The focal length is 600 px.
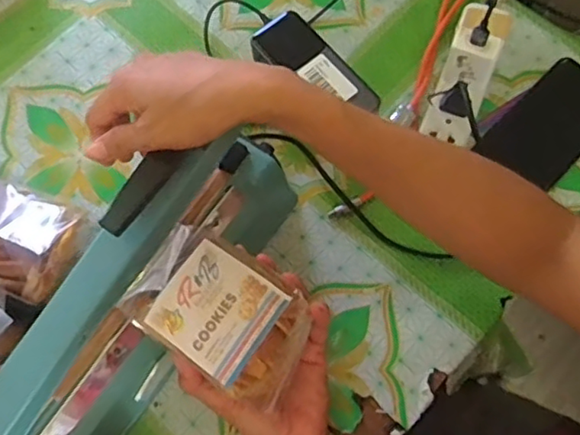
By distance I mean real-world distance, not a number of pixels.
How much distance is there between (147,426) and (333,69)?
34.3 cm

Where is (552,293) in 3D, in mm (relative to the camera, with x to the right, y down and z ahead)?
(162, 47, 371)

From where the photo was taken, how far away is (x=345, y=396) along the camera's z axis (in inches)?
19.17

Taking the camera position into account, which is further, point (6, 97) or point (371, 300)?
point (6, 97)

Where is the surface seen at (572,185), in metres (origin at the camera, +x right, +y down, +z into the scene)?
(0.258, -0.030, 0.548)

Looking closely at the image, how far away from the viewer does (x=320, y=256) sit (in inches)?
21.09

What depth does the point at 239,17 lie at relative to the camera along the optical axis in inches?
24.10

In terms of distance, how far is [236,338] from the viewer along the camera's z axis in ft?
1.258

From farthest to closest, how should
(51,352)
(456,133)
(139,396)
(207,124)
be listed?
(456,133) > (139,396) > (51,352) > (207,124)

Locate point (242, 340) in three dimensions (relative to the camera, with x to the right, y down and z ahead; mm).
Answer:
(-30, 78, 382)

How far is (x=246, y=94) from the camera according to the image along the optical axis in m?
0.344

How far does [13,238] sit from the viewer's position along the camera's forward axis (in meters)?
0.420

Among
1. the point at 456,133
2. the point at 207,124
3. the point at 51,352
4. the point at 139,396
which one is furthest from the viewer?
the point at 456,133

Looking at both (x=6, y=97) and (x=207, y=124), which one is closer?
(x=207, y=124)

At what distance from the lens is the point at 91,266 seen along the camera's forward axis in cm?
39.5

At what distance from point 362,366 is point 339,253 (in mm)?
100

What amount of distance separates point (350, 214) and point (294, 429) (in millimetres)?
194

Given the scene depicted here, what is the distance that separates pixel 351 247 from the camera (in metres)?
0.534

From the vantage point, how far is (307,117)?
351mm

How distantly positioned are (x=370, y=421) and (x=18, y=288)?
0.965 ft

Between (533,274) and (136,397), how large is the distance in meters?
0.308
